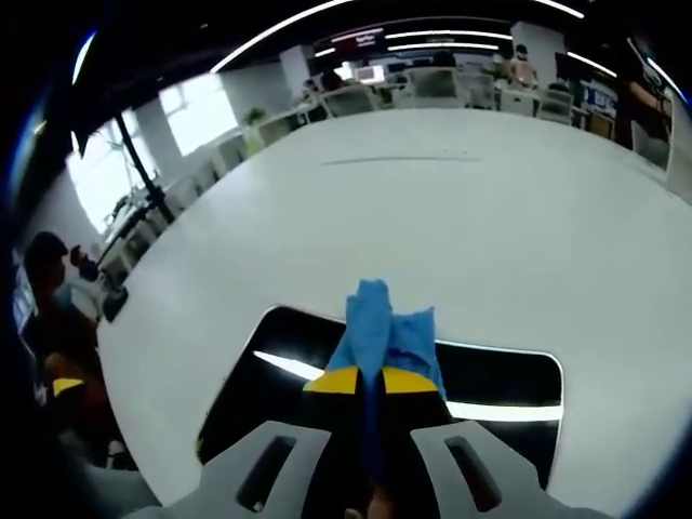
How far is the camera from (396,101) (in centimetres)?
207.3

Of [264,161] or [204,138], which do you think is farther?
[204,138]

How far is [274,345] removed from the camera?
15.9 cm

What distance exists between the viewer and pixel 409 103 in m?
1.858

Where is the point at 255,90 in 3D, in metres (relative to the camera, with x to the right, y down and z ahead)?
(-2.385, -4.082, 3.782)

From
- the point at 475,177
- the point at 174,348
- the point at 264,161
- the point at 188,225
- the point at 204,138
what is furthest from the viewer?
the point at 204,138

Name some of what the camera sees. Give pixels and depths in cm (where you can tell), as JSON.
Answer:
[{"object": "dark stand", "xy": [158, 199]}, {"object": "mirror", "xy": [497, 378]}, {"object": "blue cloth", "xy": [384, 330], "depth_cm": 11.4}, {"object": "round white table", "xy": [454, 205], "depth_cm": 23.8}]

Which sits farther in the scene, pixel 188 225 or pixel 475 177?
pixel 188 225

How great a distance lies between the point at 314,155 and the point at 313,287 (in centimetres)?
41.6

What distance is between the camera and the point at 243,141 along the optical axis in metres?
3.556

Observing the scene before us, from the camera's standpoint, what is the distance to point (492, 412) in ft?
0.301

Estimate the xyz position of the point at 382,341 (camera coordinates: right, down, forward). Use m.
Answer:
(0.012, 0.038, 0.110)

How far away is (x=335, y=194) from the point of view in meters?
0.316

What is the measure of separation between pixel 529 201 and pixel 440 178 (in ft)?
0.415

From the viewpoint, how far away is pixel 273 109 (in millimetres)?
4320

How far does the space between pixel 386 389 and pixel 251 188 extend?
0.490 meters

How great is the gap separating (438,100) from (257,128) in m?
2.730

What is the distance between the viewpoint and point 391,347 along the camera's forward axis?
0.371 feet
